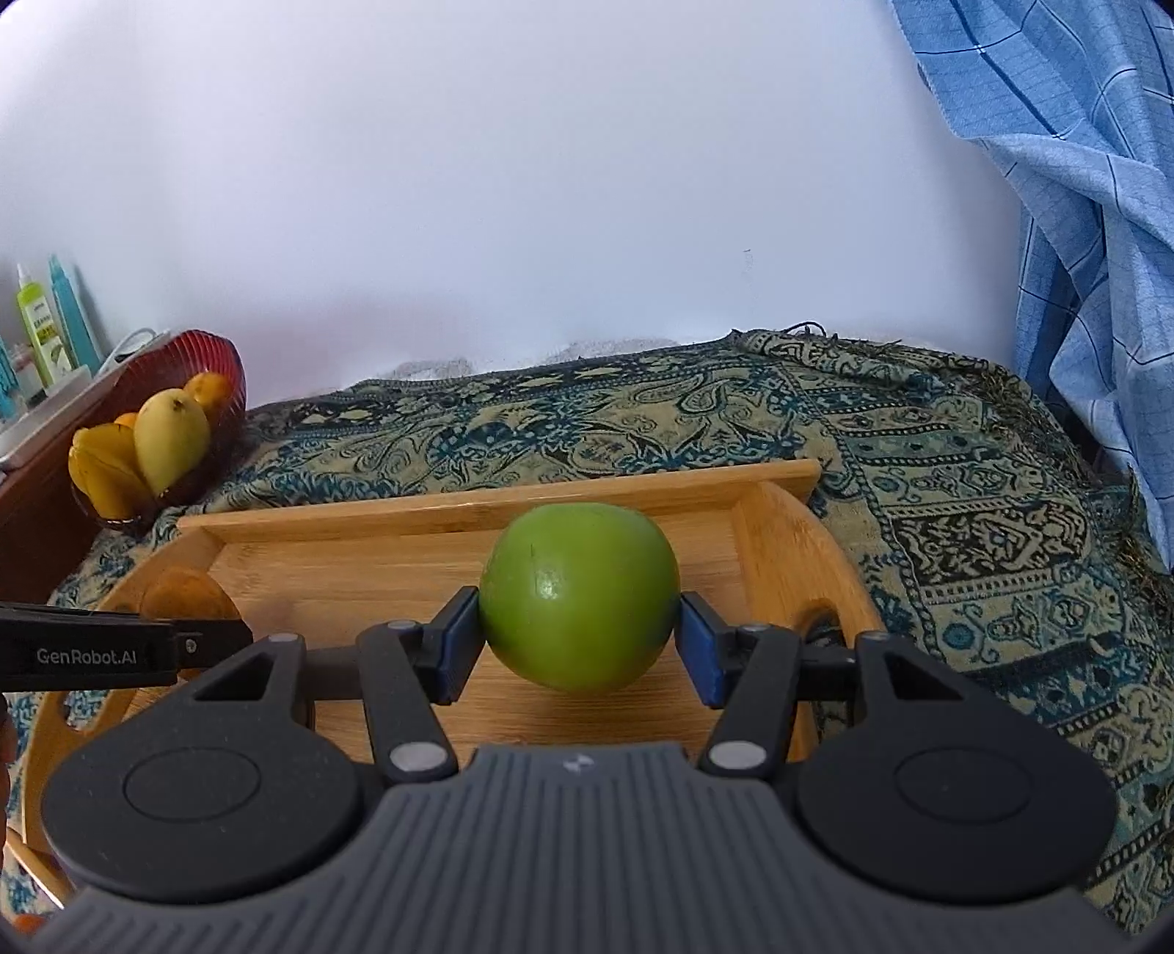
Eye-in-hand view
> Find the distance between the wooden tray @ 328,571 and the green fruit @ 580,584. Round it.
19 centimeters
> Please tell me the depth of the red bowl @ 193,352 as seen from the camera. Round it.
45 centimeters
> Teleop here, how wide is the green fruit @ 580,584 so I can set the jaws? Round it.
5 centimeters
> Please report the distance between the lens and the green fruit @ 580,584. Round it.
12 centimeters
